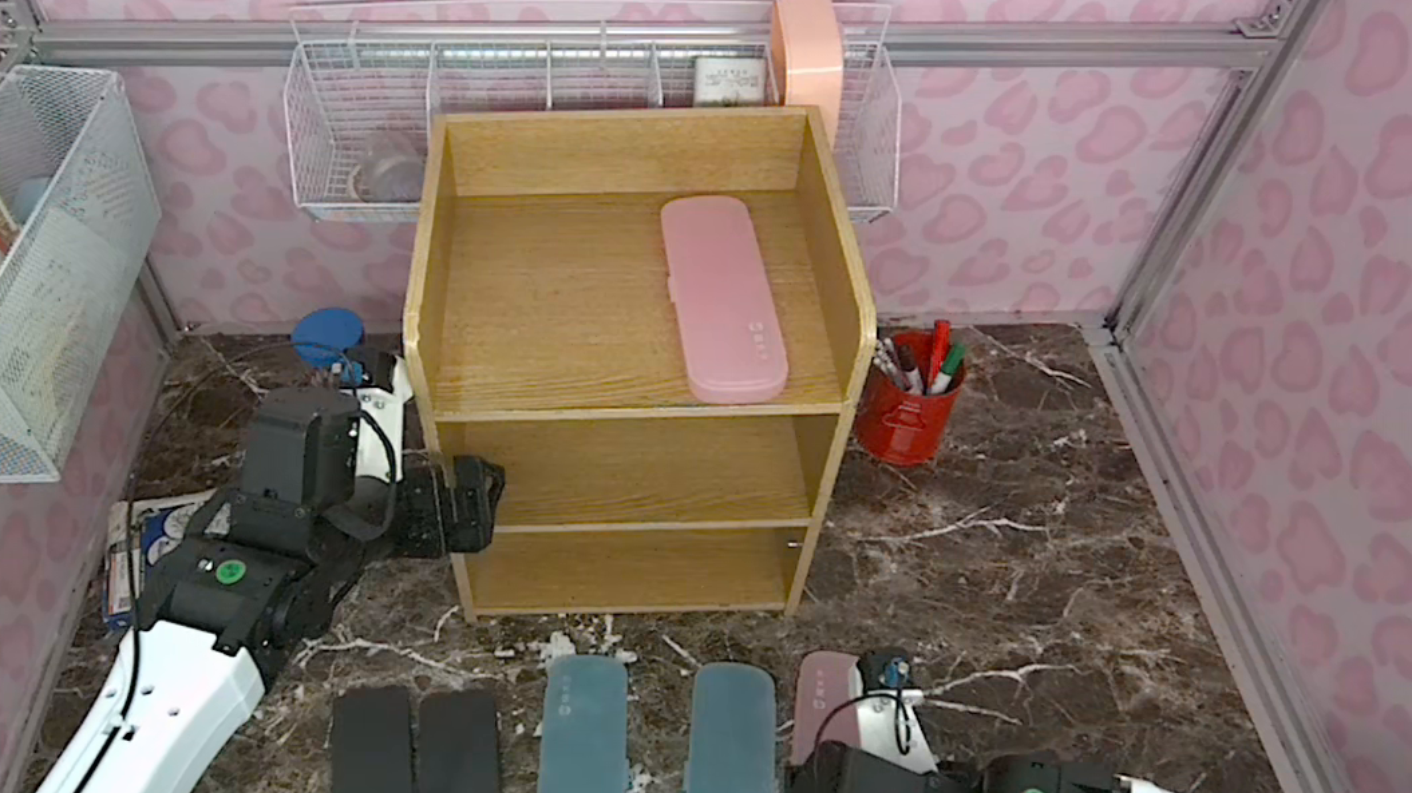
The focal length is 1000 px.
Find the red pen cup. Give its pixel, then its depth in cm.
(902, 415), 105.8 cm
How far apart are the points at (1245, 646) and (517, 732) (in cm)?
71.3
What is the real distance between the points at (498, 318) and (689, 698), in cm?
39.6
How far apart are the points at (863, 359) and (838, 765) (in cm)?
27.1
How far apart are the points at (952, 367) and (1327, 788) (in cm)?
50.8
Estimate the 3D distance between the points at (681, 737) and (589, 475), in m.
0.253
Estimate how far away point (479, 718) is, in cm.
90.9
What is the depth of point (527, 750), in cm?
89.7
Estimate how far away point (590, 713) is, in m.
0.914
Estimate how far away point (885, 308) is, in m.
1.267
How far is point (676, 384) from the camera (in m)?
0.748
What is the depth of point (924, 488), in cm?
108.5
